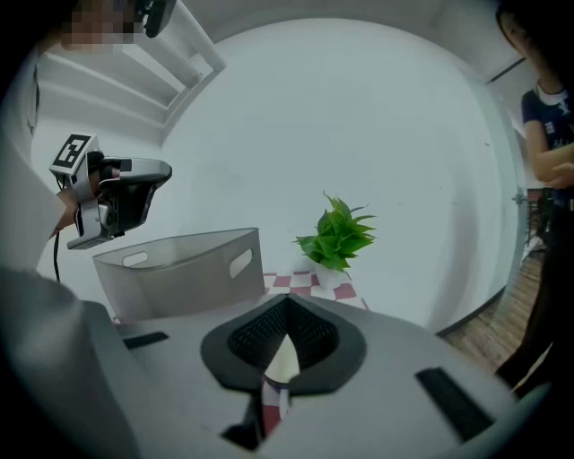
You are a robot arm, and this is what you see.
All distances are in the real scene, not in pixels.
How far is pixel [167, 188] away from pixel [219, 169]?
40.9 centimeters
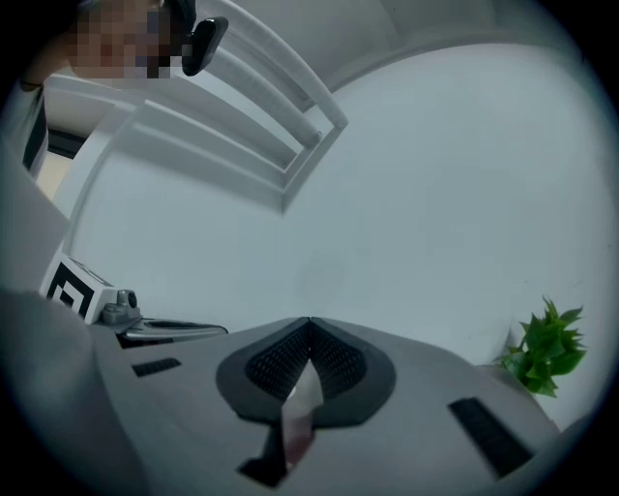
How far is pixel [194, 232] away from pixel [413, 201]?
82.0 centimeters
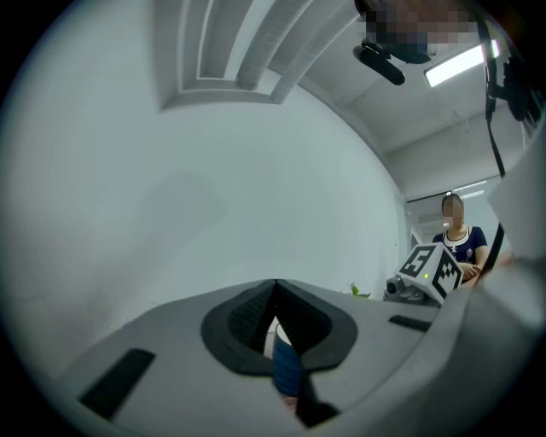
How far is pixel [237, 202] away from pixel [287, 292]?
40.3 centimeters
